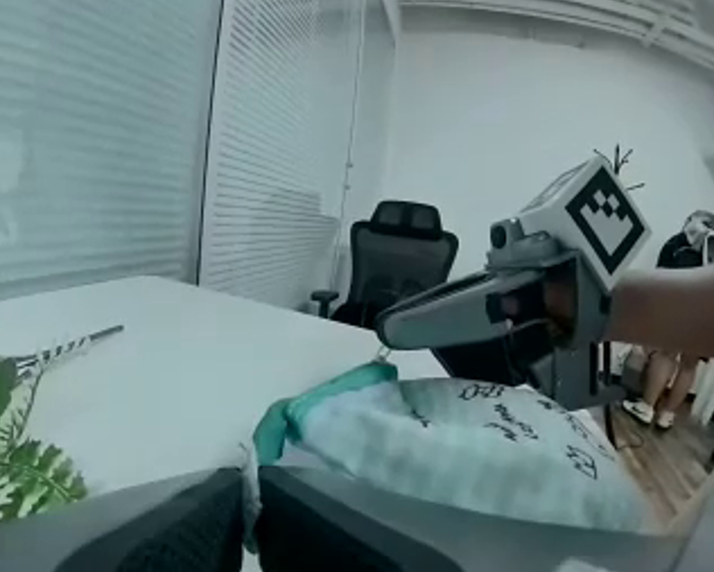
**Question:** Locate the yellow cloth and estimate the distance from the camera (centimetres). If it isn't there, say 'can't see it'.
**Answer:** can't see it

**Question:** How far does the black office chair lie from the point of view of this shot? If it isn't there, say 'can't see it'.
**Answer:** around 168.3 cm

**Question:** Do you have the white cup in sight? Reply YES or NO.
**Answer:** NO

